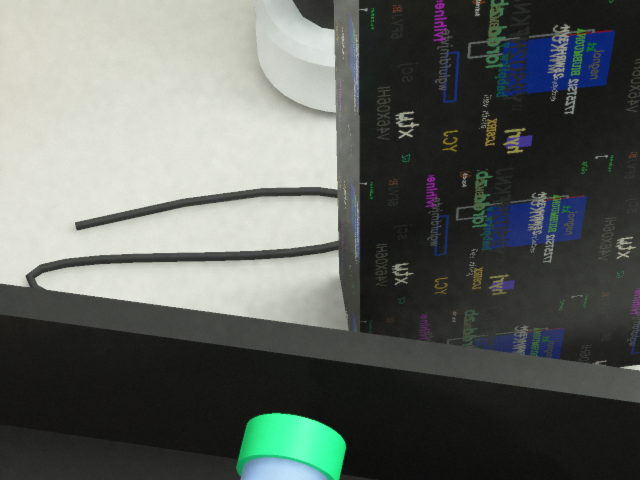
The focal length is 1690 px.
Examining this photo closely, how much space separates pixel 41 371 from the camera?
0.56 meters

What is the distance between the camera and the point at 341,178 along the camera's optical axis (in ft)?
1.88

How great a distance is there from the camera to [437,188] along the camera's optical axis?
0.51 metres

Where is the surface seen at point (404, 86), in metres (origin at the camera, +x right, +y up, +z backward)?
(0.024, 0.043, -0.474)

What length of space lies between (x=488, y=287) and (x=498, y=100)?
9.3 centimetres

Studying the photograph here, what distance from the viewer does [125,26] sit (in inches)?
28.30

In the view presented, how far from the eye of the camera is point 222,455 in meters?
0.59

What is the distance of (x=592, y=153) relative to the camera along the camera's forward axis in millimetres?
509

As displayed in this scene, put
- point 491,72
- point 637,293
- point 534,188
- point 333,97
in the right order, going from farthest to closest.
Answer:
point 333,97
point 637,293
point 534,188
point 491,72

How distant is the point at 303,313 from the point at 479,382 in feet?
0.40

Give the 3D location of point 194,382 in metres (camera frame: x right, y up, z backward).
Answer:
(-0.041, -0.047, -0.552)

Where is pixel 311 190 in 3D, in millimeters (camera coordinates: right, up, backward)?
(-3, 19, -659)

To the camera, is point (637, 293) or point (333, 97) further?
point (333, 97)

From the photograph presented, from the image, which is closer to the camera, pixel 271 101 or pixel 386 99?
pixel 386 99

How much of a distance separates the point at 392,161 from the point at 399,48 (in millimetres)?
48

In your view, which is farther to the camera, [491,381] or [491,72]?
[491,381]

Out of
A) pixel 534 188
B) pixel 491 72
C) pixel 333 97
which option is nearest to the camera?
pixel 491 72

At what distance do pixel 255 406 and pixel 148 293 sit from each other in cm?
9.5

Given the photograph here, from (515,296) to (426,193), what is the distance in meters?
0.07

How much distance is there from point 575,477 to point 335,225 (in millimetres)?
149

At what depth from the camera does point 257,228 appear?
0.65 m

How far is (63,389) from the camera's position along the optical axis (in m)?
0.57

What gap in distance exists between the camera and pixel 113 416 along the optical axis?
58.0 centimetres
